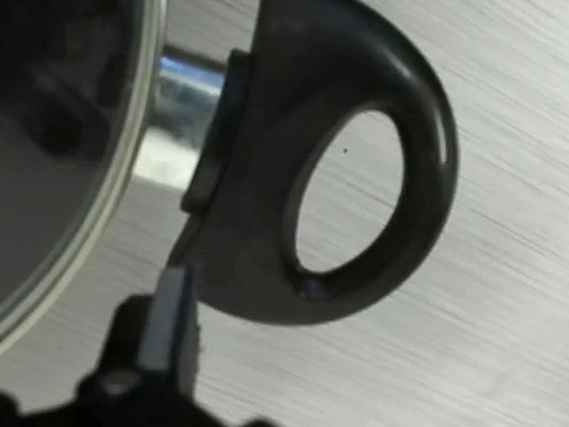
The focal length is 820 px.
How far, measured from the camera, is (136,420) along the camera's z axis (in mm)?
109

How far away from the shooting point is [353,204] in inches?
12.23

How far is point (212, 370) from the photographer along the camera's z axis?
0.337 metres

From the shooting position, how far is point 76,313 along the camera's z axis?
1.046 feet

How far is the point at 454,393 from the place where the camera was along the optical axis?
0.355 m

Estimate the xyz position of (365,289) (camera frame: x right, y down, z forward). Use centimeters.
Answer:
(1.9, 1.8, 19.6)

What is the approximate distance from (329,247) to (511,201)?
0.072m

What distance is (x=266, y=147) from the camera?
0.179m

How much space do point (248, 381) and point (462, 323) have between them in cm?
9.1

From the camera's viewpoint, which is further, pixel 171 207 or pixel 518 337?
pixel 518 337

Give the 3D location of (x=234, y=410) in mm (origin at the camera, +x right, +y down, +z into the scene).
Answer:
(-21, 83, 347)

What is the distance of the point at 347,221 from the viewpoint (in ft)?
1.028

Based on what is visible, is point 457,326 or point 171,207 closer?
point 171,207

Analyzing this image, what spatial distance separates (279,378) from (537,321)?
0.109 metres

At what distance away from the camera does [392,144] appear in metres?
0.303

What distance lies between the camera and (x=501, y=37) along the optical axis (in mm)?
289

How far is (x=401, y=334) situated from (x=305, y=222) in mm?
66

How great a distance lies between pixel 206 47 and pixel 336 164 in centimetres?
6.4

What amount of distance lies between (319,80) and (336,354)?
18.8 centimetres

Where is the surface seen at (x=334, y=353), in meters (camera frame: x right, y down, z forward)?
(0.020, 0.058, 0.340)
